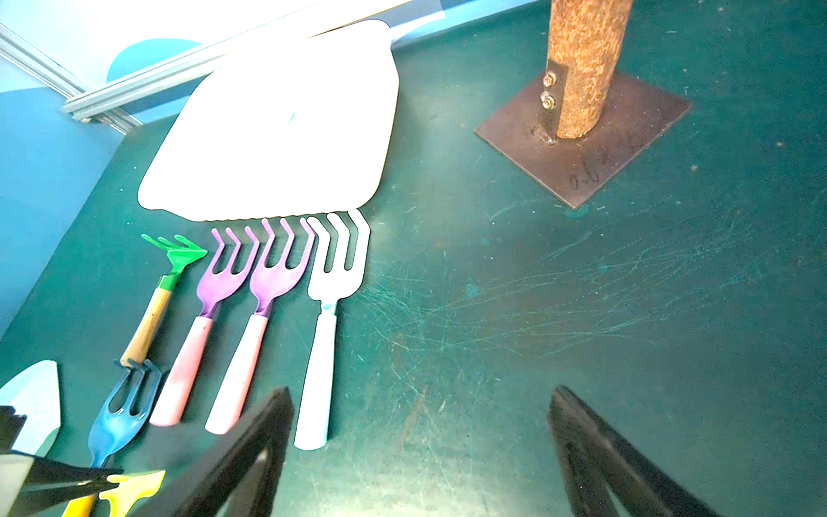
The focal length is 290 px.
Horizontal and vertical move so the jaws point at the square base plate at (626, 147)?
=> It needs 8.0 inches right and 1.7 inches up.
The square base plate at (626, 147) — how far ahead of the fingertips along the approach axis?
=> 8.9 inches ahead.
